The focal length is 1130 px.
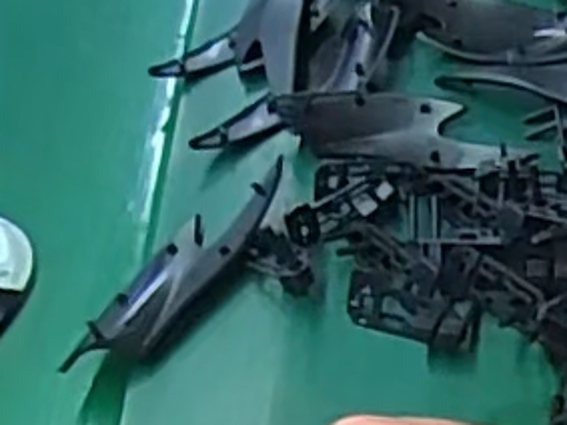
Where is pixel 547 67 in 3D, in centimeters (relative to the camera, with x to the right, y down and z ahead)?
(10.8, -5.9, 45.3)

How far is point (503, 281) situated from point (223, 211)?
0.122m

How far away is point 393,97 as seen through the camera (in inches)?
17.65

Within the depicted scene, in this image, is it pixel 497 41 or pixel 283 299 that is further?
pixel 497 41

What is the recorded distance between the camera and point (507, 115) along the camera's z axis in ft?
1.442

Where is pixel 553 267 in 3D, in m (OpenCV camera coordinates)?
(0.092, 0.019, 0.380)

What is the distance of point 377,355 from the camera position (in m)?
0.381

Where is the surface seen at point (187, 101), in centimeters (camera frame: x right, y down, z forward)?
(-4.1, -4.8, 48.6)

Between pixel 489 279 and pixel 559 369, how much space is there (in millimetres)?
39

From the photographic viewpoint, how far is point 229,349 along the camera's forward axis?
38.7 centimetres

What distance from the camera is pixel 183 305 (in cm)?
39.9

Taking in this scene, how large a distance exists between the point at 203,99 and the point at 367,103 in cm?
7.8

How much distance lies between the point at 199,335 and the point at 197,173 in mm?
79

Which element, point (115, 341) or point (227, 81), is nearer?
point (115, 341)

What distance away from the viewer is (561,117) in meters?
0.425

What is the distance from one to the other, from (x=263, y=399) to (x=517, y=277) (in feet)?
0.305

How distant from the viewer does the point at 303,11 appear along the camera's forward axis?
474mm

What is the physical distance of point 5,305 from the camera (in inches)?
16.61

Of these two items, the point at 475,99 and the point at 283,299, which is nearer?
the point at 283,299

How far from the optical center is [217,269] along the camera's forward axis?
0.401m

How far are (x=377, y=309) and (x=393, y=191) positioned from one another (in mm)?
47
